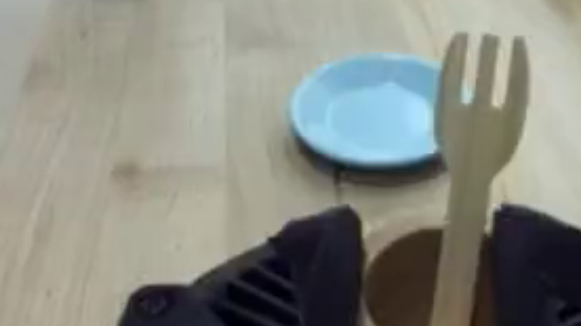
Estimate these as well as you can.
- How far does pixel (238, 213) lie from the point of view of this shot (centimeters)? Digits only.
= 30.6
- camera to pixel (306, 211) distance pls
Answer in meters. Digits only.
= 0.304
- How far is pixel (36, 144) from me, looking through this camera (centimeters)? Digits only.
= 35.1
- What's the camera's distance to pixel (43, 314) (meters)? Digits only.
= 0.277
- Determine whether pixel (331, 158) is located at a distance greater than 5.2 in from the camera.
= Yes.
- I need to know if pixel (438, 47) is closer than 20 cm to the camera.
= No.
